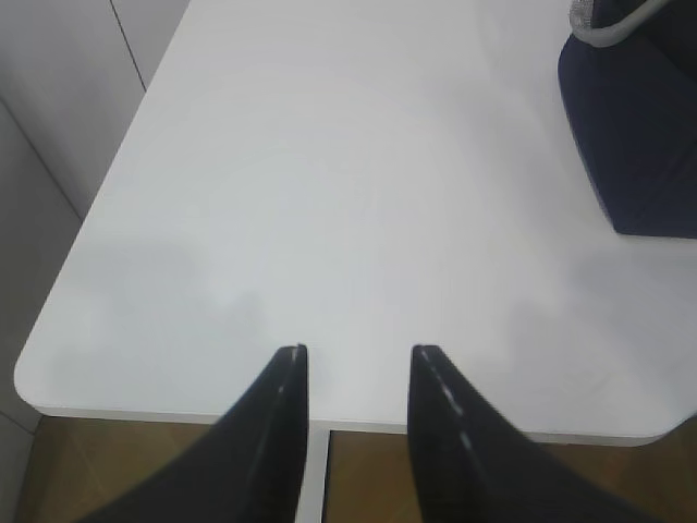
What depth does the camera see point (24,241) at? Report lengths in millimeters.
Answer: 1058 mm
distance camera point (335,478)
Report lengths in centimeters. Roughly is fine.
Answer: 107 cm
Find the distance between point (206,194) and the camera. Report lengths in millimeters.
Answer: 440 mm
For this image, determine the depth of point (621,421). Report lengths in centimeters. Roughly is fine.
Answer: 32 cm
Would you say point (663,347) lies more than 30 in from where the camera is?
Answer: no
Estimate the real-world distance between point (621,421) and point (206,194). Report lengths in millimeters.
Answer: 336 mm
